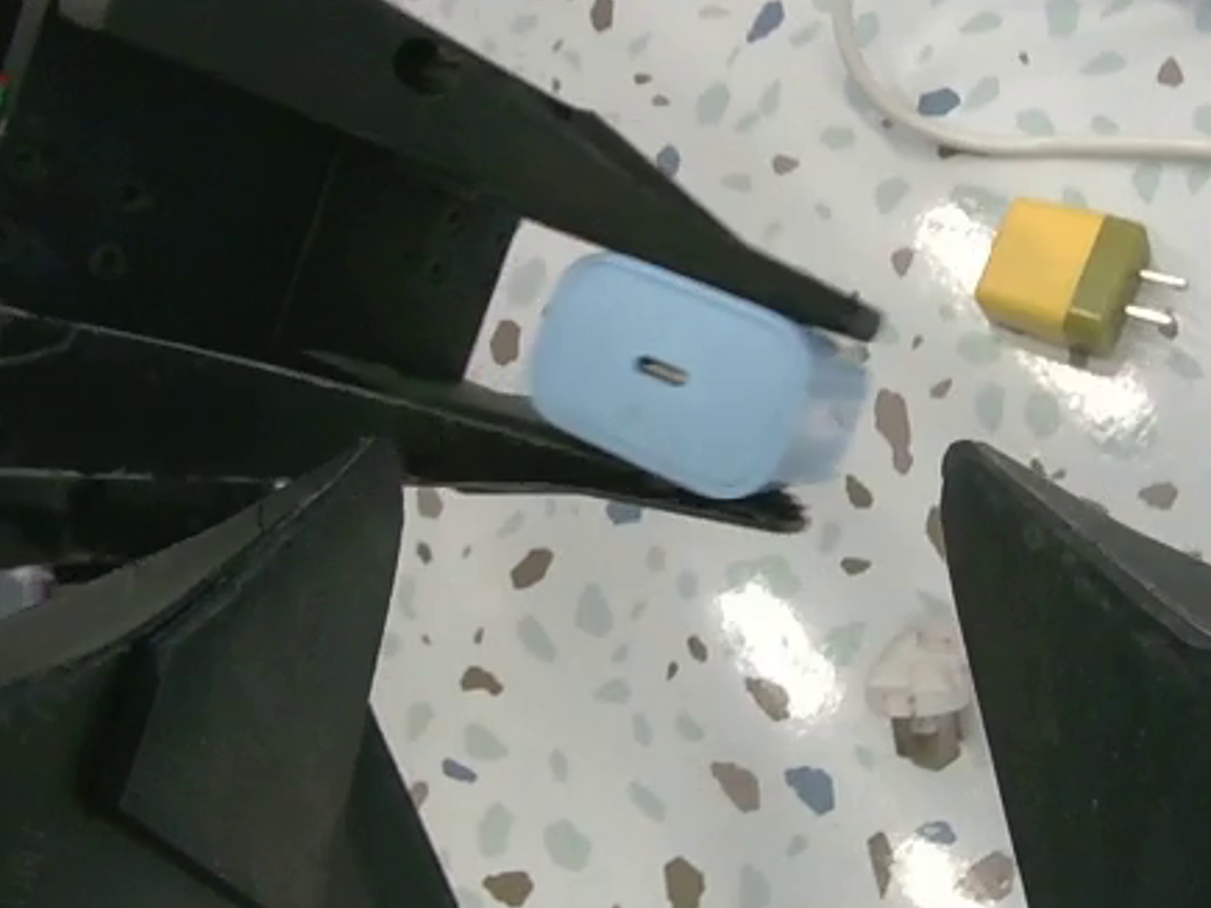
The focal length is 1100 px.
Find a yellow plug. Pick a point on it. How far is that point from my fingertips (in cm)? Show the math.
Where the fingertips would meet: at (668, 469), depth ≈ 14.9 cm
Yellow plug: at (1067, 265), depth ≈ 34.9 cm
Ahead = object depth - fingertip depth = 34.9 - 14.9 = 20.0 cm
Right of the fingertips ≈ 12.6 cm
Down from the fingertips ≈ -4.1 cm
Straight-line distance = √(ahead² + right² + down²) = √(20.0² + 12.6² + (-4.1)²) = 24.0 cm
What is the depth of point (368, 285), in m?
0.19
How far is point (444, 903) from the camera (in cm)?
39.7
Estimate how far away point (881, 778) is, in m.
0.35
